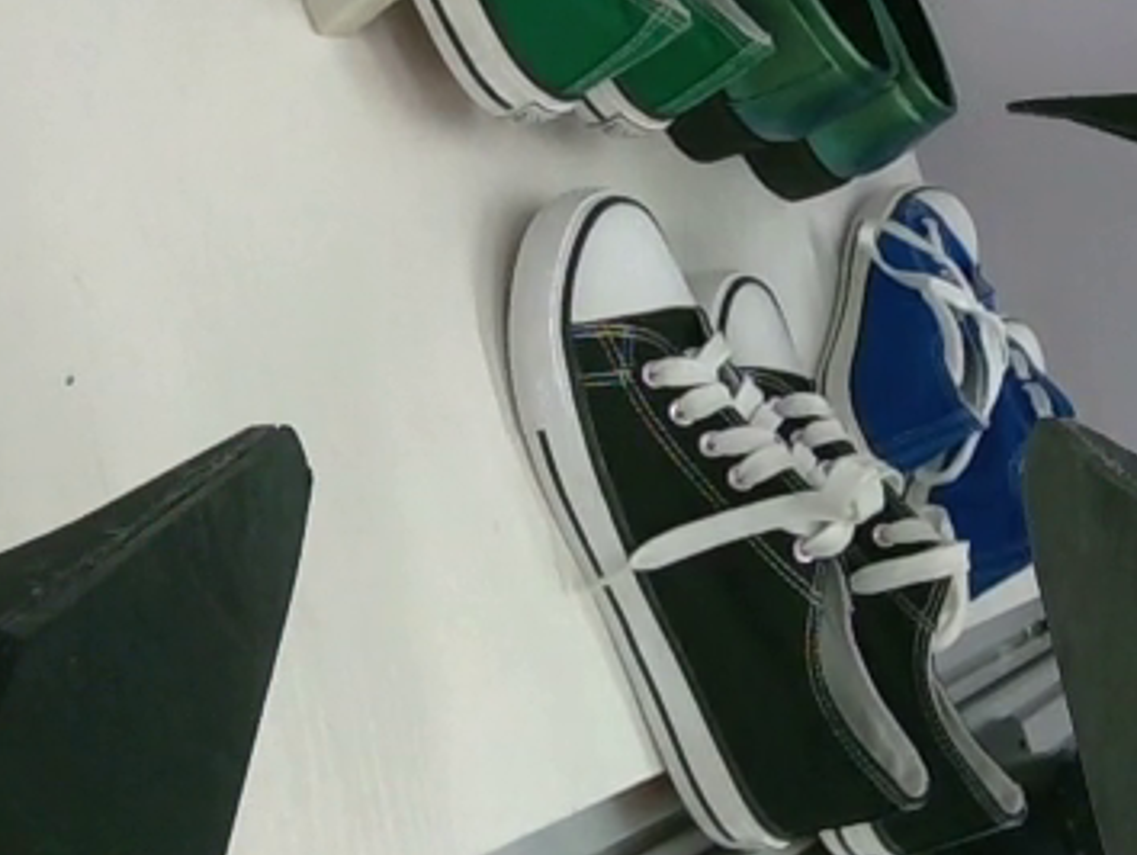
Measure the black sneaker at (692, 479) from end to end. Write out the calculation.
True size ≈ 24.7 cm
Edges: (569, 196), (842, 824)
Size in the image = √((842 − 569)² + (824 − 196)²) = 685 px
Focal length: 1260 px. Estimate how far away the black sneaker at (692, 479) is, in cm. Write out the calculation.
Distance from the camera = focal length × true size ÷ size in the image = 1260 × 24.7 ÷ 685 = 45.4 cm
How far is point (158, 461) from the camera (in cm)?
33.9
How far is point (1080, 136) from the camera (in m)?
0.886
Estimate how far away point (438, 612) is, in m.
0.399
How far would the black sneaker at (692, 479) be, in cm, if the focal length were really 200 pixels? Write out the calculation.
Distance from the camera = focal length × true size ÷ size in the image = 200 × 24.7 ÷ 685 = 7.2 cm
